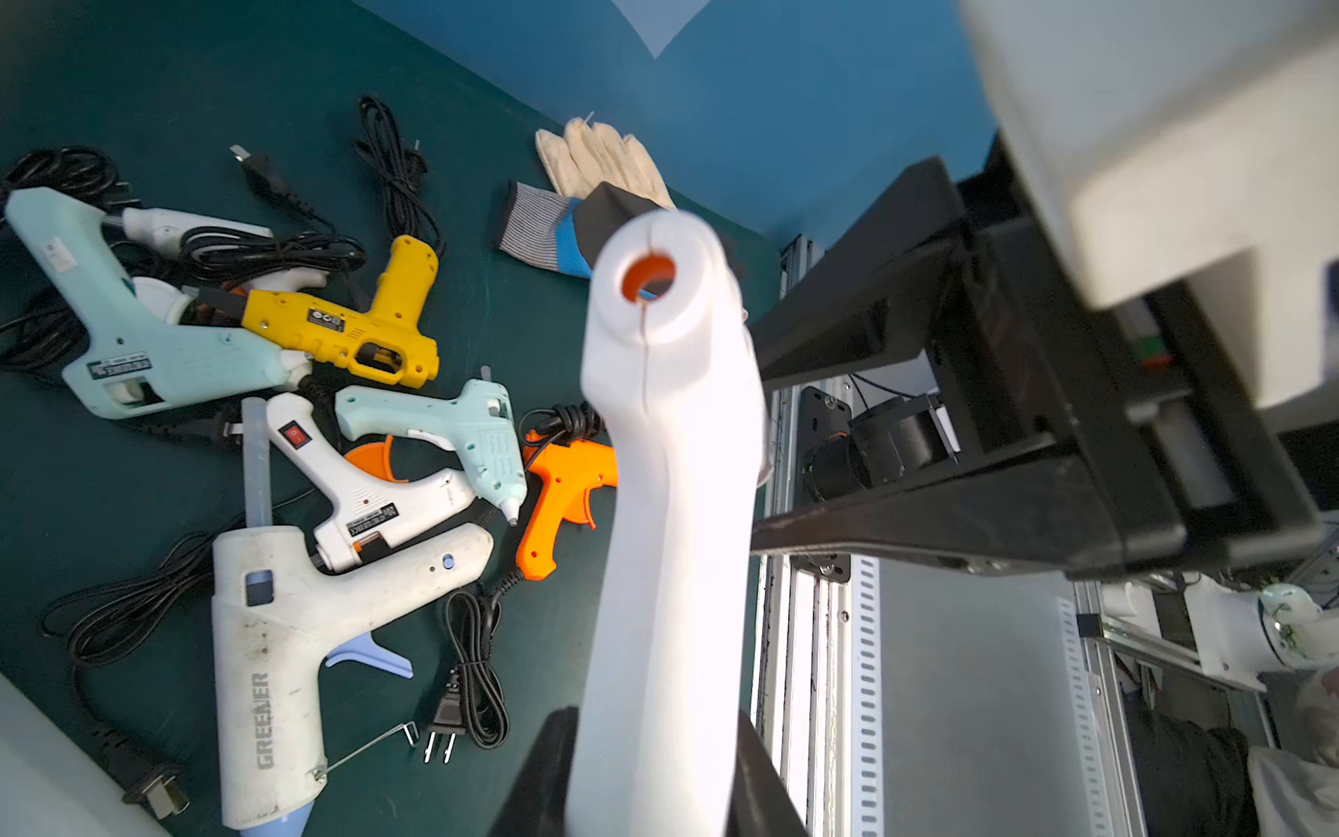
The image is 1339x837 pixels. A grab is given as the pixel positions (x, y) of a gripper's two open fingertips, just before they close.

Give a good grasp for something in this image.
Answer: [[234, 186], [287, 164]]

